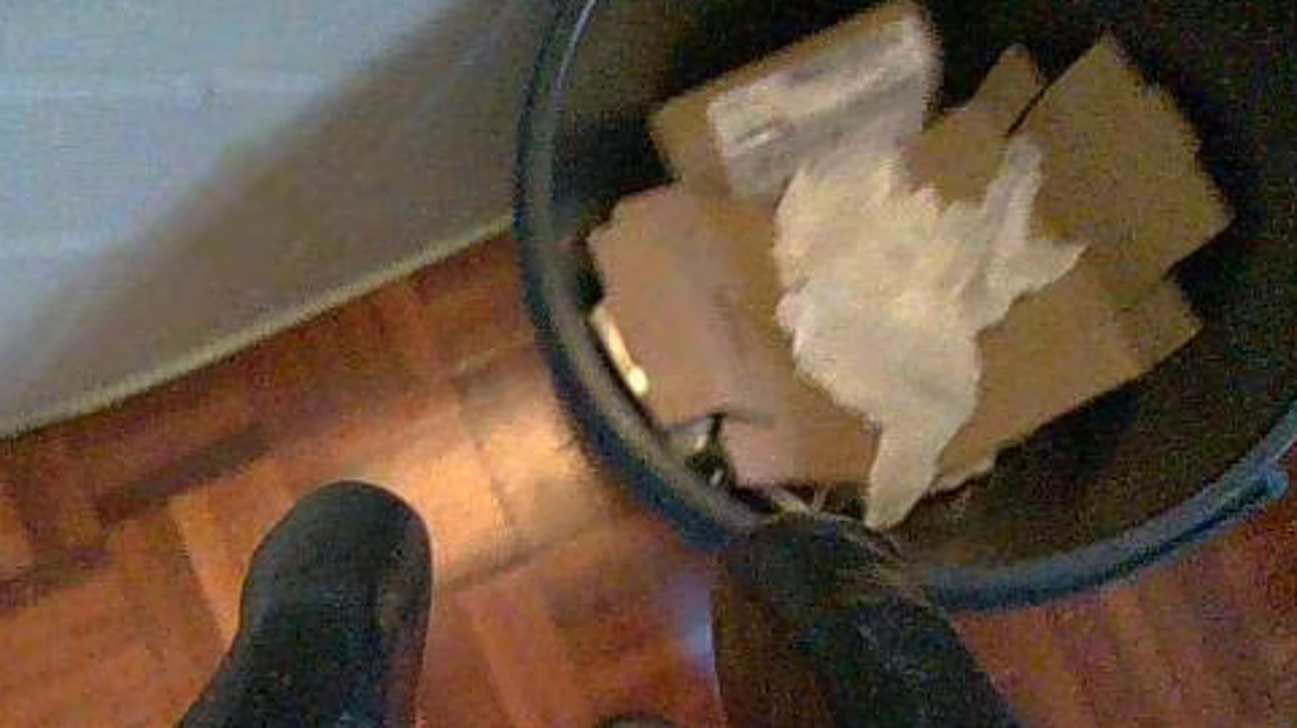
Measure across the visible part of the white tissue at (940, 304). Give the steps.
Actual span ≈ 12.5 cm
Endpoints: (800, 366), (1074, 246)
Apparent span = √((1074 − 800)² + (366 − 246)²) = 299 px
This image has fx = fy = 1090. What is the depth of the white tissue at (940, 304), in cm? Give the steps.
Distance from the camera = focal length × actual span ÷ apparent span = 1090 × 12.5 ÷ 299 = 45.6 cm
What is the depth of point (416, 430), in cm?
65.7
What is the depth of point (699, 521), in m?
0.378
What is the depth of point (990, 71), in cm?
47.4
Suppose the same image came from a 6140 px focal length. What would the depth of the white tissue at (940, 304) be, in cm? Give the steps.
Distance from the camera = focal length × actual span ÷ apparent span = 6140 × 12.5 ÷ 299 = 256.7 cm
